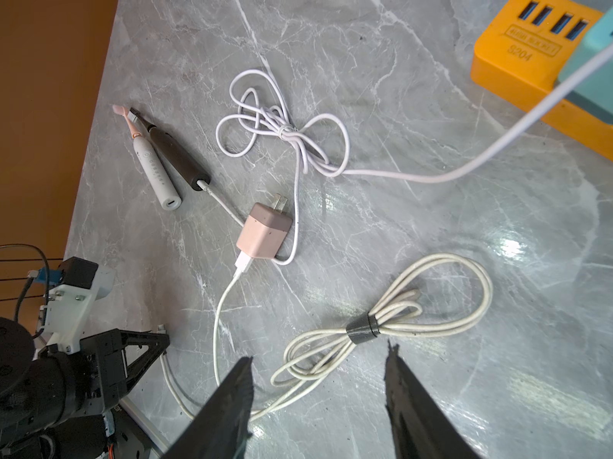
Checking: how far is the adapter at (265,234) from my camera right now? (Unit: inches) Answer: That's 9.8 in.
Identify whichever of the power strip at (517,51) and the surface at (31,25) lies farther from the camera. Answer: The surface at (31,25), by depth.
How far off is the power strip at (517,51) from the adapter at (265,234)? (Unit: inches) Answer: The distance is about 9.1 in.
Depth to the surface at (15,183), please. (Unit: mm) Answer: It's 493 mm away.
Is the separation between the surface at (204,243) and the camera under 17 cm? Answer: No.
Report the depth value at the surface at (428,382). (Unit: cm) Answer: 20.2 cm.
